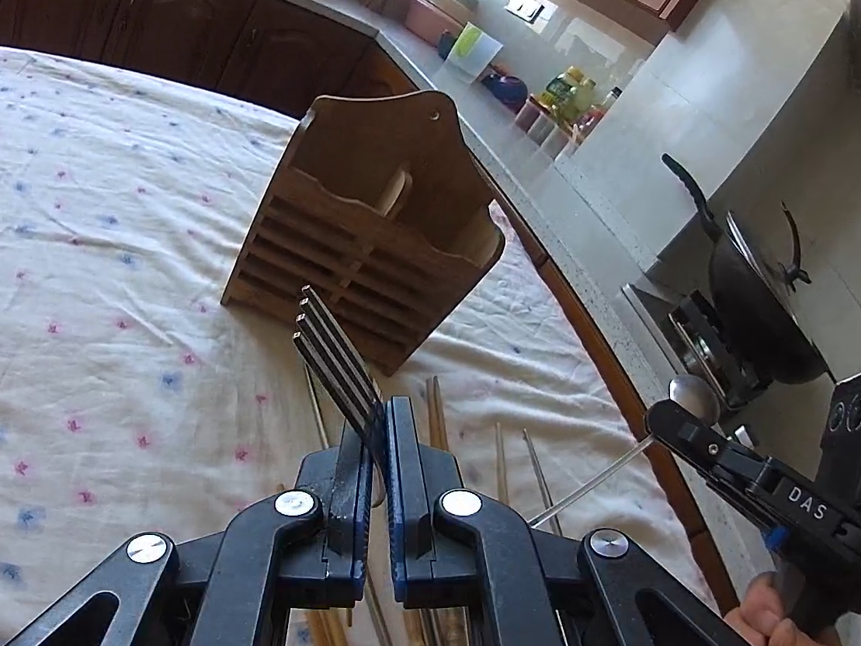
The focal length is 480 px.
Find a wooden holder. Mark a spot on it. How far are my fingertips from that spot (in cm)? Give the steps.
Where the fingertips would meet: at (371, 414), depth ~ 13.1 cm
Wooden holder: at (373, 238), depth ~ 28.5 cm
Forward = object depth - fingertip depth = 28.5 - 13.1 = 15.4 cm
Right of the fingertips ~ 0.1 cm
Down from the fingertips ~ -6.5 cm
Straight-line distance = sqrt(forward**2 + right**2 + down**2) = sqrt(15.4**2 + 0.1**2 + (-6.5)**2) = 16.7 cm
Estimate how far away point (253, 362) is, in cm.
29.9
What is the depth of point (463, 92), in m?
1.124
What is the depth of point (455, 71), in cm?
131.6
